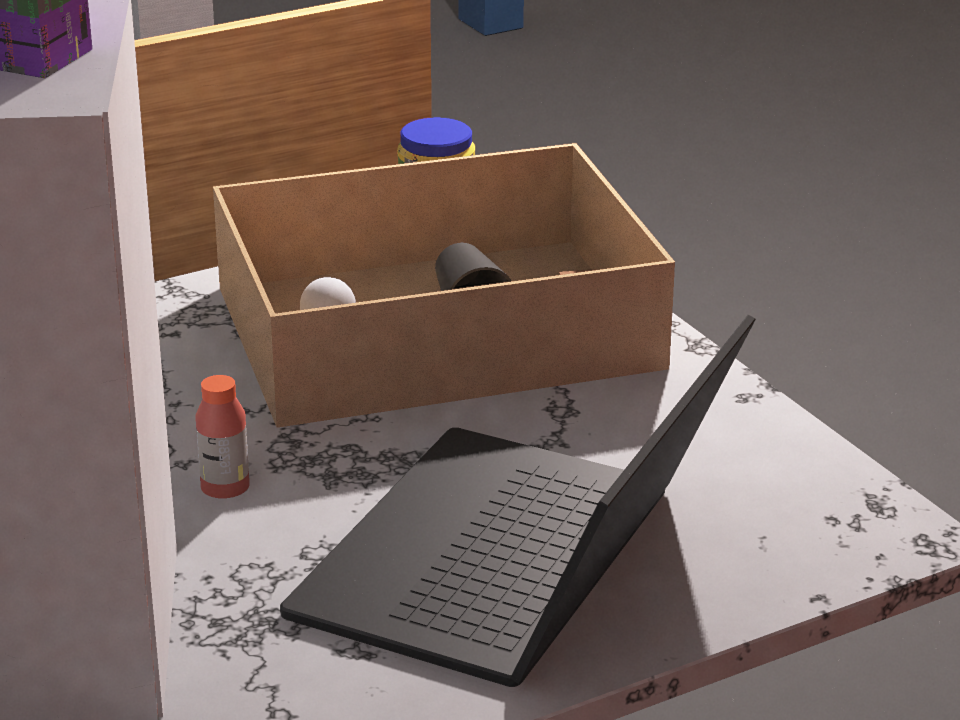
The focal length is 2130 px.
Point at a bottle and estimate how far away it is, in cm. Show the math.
Location: (222, 439)
Edges: (217, 375), (225, 497)
Size in pixels = √((225 − 217)² + (497 − 375)²) = 122 px
Real size ≈ 11.3 cm
Distance = focal length × real size ÷ size in pixels = 2130 × 11.3 ÷ 122 = 197.3 cm
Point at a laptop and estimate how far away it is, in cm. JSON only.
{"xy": [494, 543], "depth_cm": 184.1}
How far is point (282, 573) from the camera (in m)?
1.82
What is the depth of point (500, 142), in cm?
432.1
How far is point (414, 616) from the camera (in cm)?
174.7
